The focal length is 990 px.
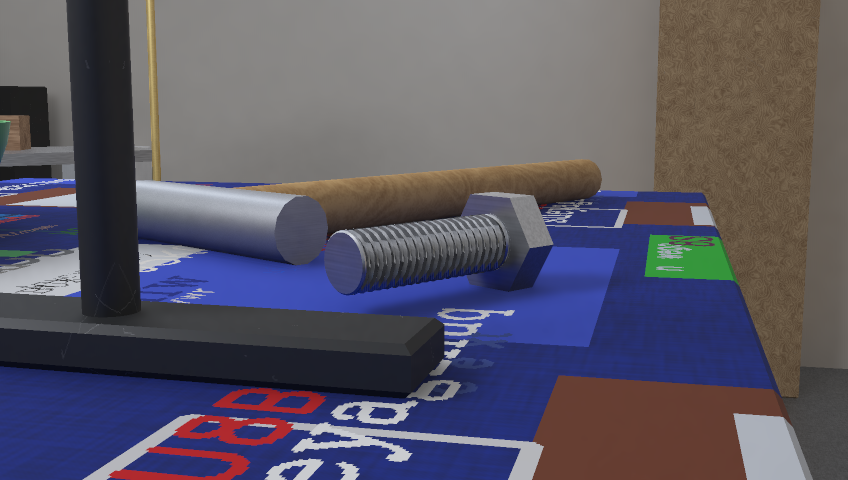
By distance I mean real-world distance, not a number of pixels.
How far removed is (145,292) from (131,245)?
3.69 inches

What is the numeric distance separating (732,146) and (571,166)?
5.854ft

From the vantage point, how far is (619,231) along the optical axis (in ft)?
1.555

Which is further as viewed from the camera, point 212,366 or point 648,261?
point 648,261

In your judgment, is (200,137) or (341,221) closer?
(341,221)

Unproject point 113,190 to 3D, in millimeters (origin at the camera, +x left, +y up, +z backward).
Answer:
(73, 12, -231)

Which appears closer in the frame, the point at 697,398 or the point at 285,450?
the point at 285,450

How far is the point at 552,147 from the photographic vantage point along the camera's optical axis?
264.3 cm

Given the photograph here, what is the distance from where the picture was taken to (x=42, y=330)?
0.229 meters

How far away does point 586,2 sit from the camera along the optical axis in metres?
2.572

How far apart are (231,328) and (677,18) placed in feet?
7.163

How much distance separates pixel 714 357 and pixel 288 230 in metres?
0.181

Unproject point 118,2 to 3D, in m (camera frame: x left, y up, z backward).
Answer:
(0.070, 0.055, -0.227)

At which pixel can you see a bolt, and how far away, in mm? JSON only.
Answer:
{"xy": [445, 248], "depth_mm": 304}

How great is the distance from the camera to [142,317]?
9.21 inches

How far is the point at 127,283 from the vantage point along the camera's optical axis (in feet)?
0.773

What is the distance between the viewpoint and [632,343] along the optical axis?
258 mm

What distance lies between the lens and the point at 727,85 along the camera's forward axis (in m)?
2.243
